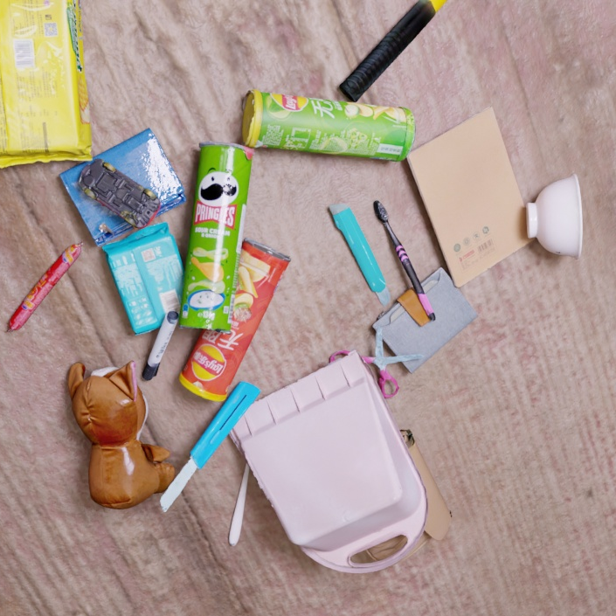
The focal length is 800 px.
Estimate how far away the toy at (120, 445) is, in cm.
107.0
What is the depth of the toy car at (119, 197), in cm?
98.6
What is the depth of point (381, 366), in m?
1.15
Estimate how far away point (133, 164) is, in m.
1.00
